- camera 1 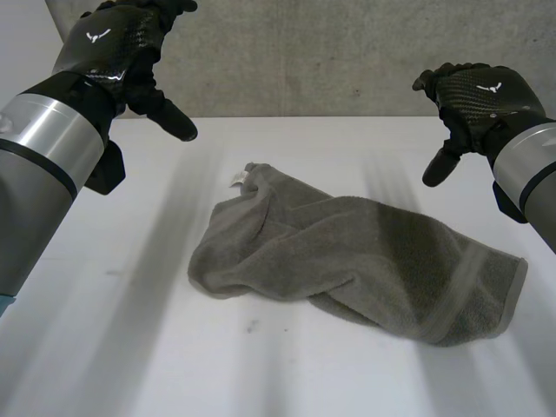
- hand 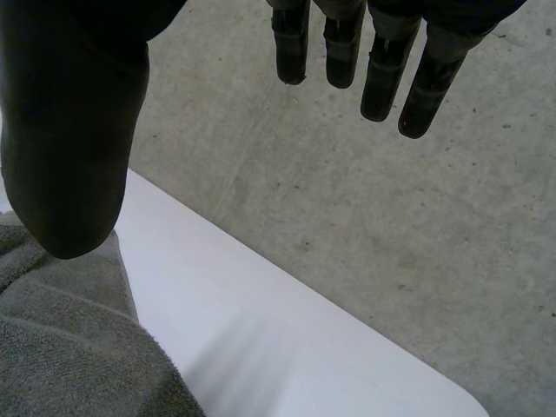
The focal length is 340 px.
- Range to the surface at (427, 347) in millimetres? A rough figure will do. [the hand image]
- 665 mm.
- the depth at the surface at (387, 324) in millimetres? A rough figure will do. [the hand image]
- 683 mm.
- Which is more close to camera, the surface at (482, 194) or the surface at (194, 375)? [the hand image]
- The surface at (194, 375).
